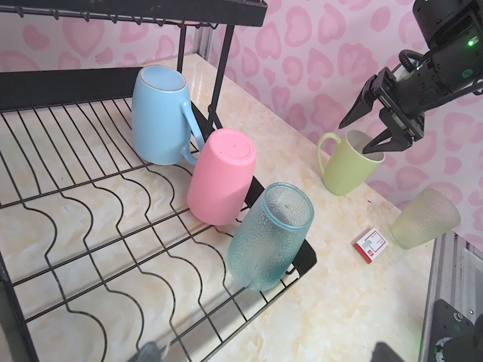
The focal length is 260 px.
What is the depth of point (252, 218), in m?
0.276
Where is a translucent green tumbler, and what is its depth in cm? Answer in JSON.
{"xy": [424, 218], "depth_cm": 45.8}
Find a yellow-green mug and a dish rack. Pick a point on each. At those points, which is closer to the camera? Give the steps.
Yellow-green mug: at (345, 170), depth ≈ 48.0 cm
Dish rack: at (23, 85), depth ≈ 34.4 cm
Compare the depths: 34.4 < 48.0
Closer: dish rack
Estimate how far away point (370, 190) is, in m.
0.586
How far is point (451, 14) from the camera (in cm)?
31.4
